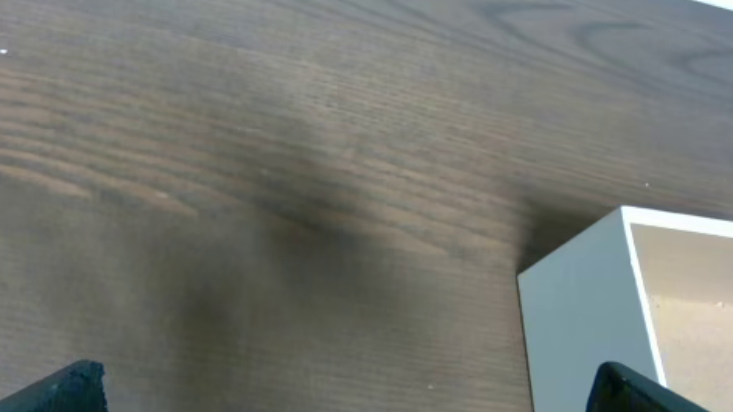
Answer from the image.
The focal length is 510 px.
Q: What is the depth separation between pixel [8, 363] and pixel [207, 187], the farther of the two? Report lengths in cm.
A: 7.3
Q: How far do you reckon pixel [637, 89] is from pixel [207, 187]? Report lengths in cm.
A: 39.0
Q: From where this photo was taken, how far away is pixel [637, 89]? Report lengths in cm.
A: 46.8
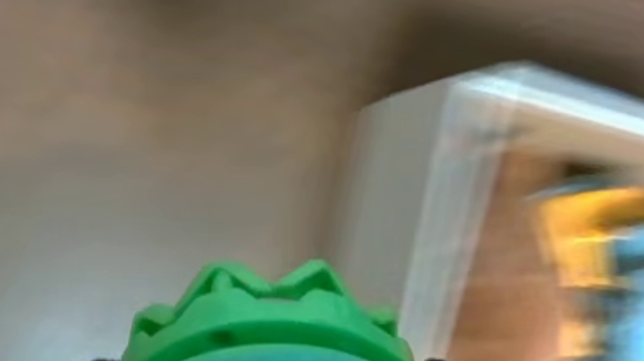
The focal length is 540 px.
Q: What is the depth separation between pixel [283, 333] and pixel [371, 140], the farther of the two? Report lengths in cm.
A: 20.2
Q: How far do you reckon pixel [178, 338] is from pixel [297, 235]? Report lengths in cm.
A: 19.8
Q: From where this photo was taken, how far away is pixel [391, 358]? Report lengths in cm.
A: 8.1
